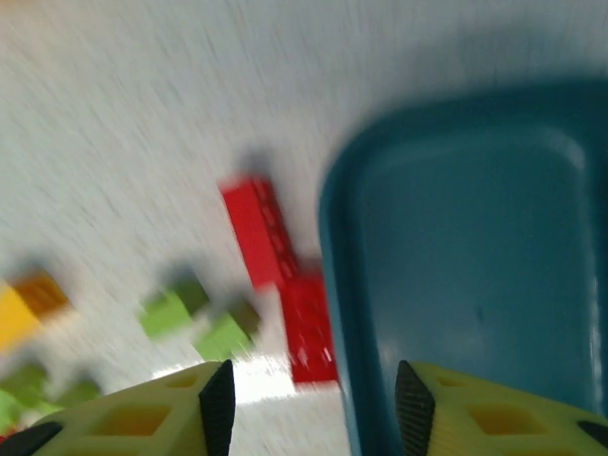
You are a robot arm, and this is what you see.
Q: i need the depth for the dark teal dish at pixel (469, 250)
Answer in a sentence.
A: The camera depth at the dark teal dish at pixel (469, 250) is 23.6 cm.
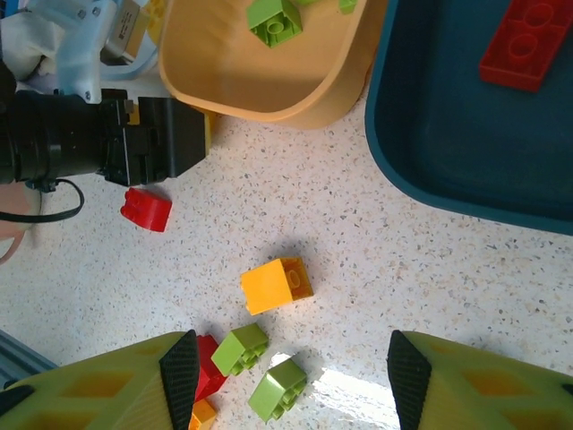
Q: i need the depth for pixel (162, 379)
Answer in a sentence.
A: The camera depth at pixel (162, 379) is 7.0 cm.
